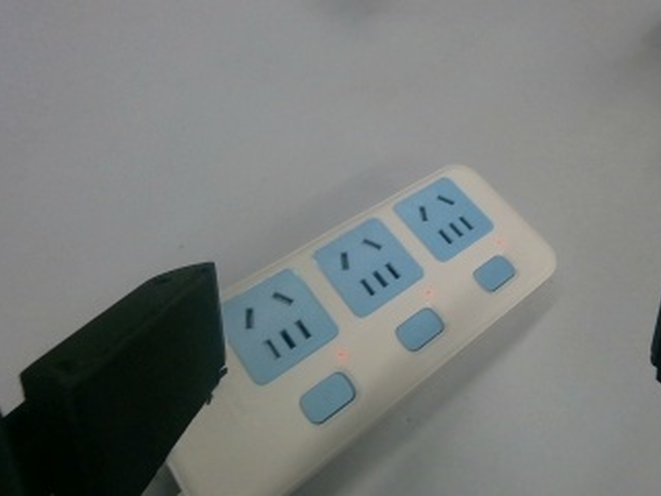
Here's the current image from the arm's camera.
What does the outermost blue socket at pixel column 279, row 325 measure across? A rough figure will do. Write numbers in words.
three centimetres
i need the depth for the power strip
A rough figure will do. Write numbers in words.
seventeen centimetres
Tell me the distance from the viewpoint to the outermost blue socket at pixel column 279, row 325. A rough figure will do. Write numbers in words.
sixteen centimetres
